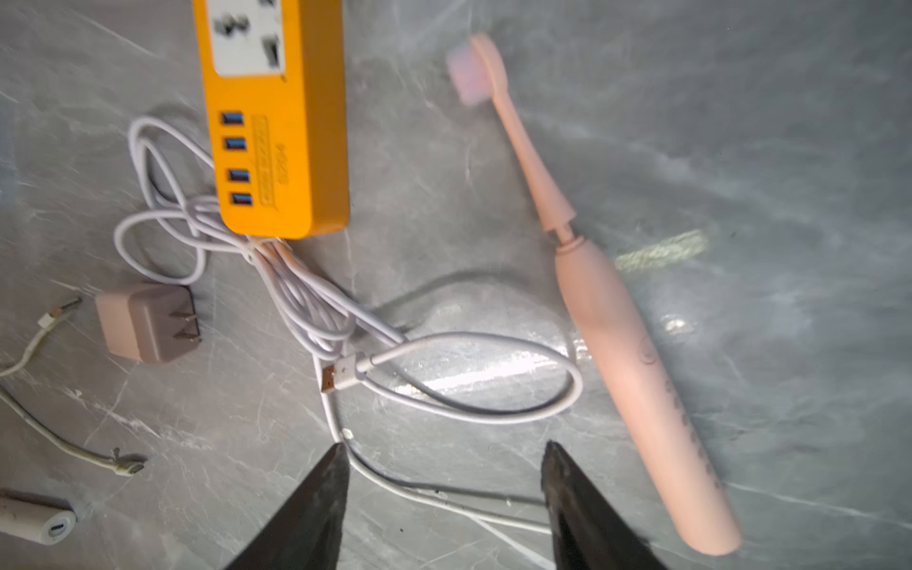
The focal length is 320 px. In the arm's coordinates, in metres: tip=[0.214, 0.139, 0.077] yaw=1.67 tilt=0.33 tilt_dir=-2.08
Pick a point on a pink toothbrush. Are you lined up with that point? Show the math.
Pink toothbrush: at (596, 298)
Going straight down, the gripper lands at: (487, 344)
Gap right in the picture ≈ 0.045 m
Gap up in the picture ≈ 0.034 m
Picture right, in the arm's axes = (cos(yaw), sin(yaw)) = (cos(1.67), sin(1.67)) = (-0.099, 0.995)
Picture up, in the arm's axes = (-sin(yaw), cos(yaw)) = (-0.995, -0.099)
Move = gap right × picture right + gap up × picture up = 0.045 × (-0.099, 0.995) + 0.034 × (-0.995, -0.099) = (-0.038, 0.041) m
Target = tip + move = (0.214, 0.139) + (-0.038, 0.041) = (0.176, 0.180) m
Distance to move = √((-0.038)² + 0.041²) = 0.056 m
Lined up (within 0.02 m)? 0.056 ≥ 0.02, so no
